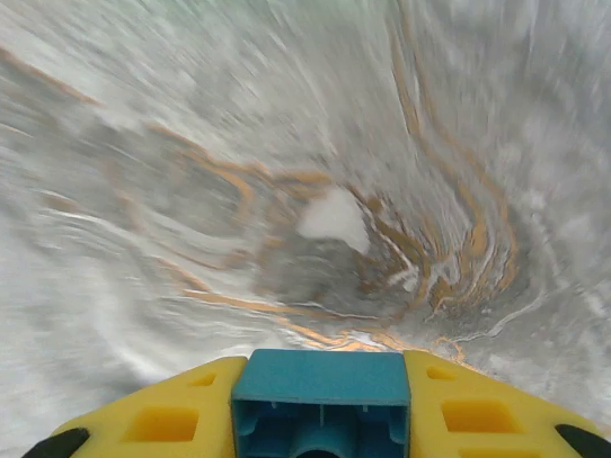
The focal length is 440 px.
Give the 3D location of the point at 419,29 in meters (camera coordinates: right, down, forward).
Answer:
(0.033, -0.058, 0.125)

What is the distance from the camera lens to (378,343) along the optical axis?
0.134 m

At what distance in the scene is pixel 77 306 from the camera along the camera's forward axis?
0.150 meters

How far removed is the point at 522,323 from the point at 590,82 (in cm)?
7.1

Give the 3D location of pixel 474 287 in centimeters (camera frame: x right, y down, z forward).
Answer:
(4.9, 1.7, 12.8)

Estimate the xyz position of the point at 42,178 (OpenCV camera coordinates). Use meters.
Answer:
(-0.089, -0.017, 0.149)

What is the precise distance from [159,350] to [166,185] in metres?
0.054

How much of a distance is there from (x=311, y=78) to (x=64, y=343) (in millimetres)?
121

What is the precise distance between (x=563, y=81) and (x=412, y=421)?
10.5cm

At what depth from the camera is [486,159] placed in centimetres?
12.5

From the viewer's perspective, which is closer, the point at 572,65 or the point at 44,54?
the point at 572,65

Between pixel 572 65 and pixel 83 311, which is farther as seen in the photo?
pixel 83 311

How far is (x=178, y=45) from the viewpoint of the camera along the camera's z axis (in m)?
0.138

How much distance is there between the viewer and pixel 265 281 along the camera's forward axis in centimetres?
13.9

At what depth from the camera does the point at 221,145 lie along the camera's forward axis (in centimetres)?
13.8

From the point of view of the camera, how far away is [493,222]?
0.126 meters

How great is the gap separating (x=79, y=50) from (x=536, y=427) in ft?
0.526

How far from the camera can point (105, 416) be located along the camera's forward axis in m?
0.068

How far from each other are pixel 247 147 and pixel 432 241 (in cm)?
6.3

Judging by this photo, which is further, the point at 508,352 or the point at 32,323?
the point at 32,323

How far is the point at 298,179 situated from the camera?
134mm
